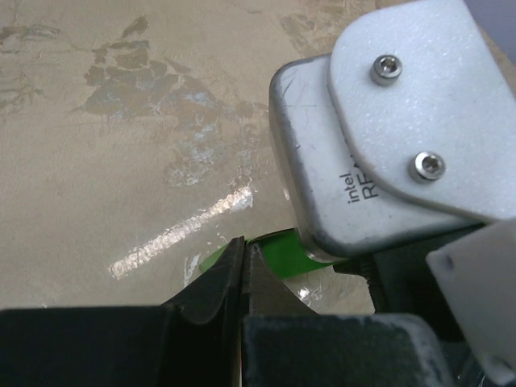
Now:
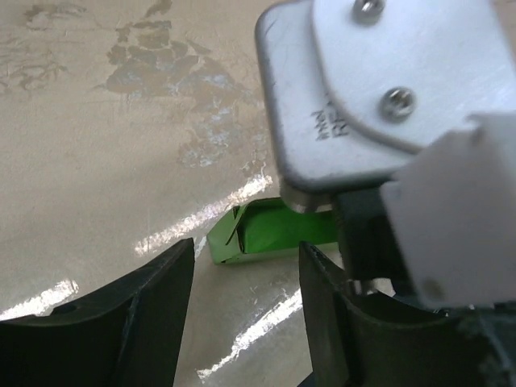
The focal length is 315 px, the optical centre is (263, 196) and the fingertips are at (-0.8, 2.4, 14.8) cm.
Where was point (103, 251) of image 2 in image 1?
[91, 279]
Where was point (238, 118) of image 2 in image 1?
[221, 134]
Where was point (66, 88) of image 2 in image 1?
[43, 111]
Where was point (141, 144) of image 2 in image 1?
[125, 166]
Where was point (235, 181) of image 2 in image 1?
[223, 197]
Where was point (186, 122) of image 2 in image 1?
[170, 141]
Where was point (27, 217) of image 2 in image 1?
[7, 249]
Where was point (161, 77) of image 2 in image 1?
[142, 97]
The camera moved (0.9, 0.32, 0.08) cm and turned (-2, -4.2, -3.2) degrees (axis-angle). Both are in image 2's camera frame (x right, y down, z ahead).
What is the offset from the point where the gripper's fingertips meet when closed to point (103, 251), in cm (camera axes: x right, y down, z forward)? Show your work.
In image 1: (91, 279)
Lens distortion: small
Corrected for the turn = (91, 279) rotated by (2, 4.2, 3.2) degrees = (117, 256)
Disparity in x = 117 - 103 = 14 px
Pixels from centre = 117 - 263 = -146 px
Depth = (focal length * move right - pixels from centre * move ahead) / disparity = (315 * 0.9 - (-146) * 0.08) / 14 = (283.5 - (-11.68)) / 14 = 295.18 / 14 = 21.1 cm
Right of the camera = (x - centre x) * depth / focal length = (103 - 263) * 21.1 / 315 = -10.7 cm
Down from the camera = (y - centre y) * depth / focal length = (251 - 196) * 21.1 / 315 = 3.7 cm
Offset = (right, down, depth) - fingertips = (-10.7, 3.7, 21.1) - (-0.8, 2.4, 14.8) = (-9.9, 1.3, 6.3) cm
Between the fingers? no
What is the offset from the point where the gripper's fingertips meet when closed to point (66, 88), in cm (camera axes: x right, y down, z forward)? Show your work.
In image 1: (43, 111)
Lens distortion: small
Corrected for the turn = (43, 111) rotated by (2, 4.2, 3.2) degrees = (79, 92)
Disparity in x = 79 - 66 = 13 px
Pixels from centre = 79 - 263 = -184 px
Depth = (focal length * move right - pixels from centre * move ahead) / disparity = (315 * 0.9 - (-184) * 0.08) / 13 = (283.5 - (-14.72)) / 13 = 298.22 / 13 = 22.9 cm
Right of the camera ≈ -14.5 cm
Down from the camera ≈ -8.0 cm
Offset = (right, down, depth) - fingertips = (-14.5, -8.0, 22.9) - (-0.8, 2.4, 14.8) = (-13.7, -10.4, 8.1) cm
Between the fingers? no
